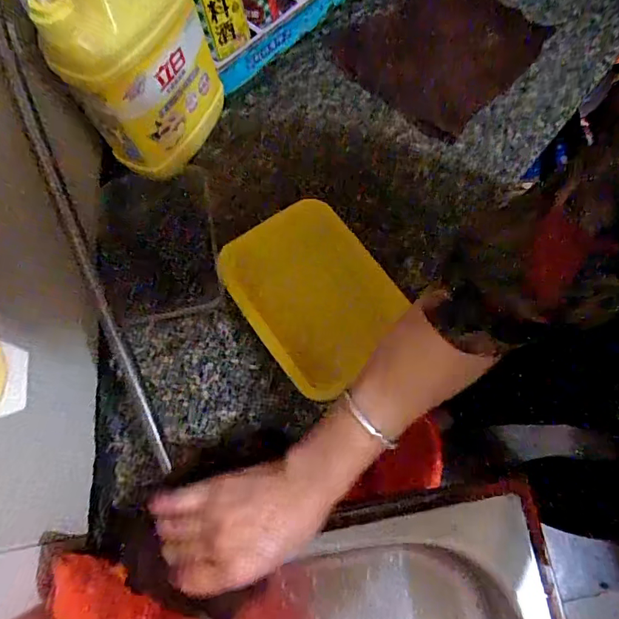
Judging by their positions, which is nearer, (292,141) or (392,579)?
(392,579)

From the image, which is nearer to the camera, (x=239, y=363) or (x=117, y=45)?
(x=117, y=45)

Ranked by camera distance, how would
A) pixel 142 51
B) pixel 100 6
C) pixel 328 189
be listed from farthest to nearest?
pixel 328 189
pixel 142 51
pixel 100 6

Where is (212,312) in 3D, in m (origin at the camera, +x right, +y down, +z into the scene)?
(-0.099, 0.001, 0.510)

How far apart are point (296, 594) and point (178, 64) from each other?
1.854ft

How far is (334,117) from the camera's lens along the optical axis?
0.603 meters

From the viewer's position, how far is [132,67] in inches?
17.07

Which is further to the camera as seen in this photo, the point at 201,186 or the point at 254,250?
the point at 201,186

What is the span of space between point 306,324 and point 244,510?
18.6 centimetres

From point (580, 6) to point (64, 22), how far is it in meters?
0.658

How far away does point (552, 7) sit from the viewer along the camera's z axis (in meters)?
0.647

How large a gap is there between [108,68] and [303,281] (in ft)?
0.826

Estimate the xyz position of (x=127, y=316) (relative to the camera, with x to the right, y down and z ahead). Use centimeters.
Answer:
(-18.3, 0.6, 50.8)

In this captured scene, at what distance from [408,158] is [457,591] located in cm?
50.4

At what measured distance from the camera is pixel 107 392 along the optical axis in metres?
0.488

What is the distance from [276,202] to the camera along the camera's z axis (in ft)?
1.923

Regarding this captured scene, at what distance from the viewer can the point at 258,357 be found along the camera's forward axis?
1.614 feet

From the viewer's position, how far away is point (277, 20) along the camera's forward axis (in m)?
0.606

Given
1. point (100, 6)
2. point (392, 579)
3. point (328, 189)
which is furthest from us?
point (328, 189)

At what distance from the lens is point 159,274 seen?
0.520 meters

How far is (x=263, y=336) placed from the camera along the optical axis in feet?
1.565

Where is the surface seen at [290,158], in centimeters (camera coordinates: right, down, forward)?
(-2.1, -19.5, 60.1)

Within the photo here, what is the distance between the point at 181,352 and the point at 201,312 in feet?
0.147
